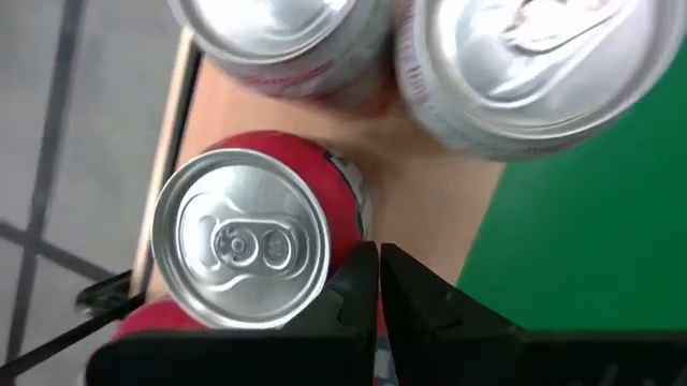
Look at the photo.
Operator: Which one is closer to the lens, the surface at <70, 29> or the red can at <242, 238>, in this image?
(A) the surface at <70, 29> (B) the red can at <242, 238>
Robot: B
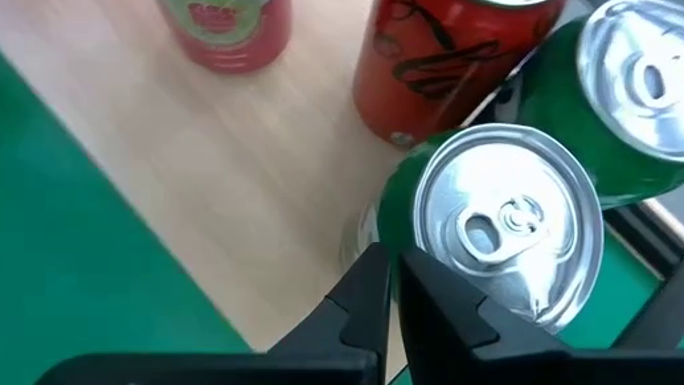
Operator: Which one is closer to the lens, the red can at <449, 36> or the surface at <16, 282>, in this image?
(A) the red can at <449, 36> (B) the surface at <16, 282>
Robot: A
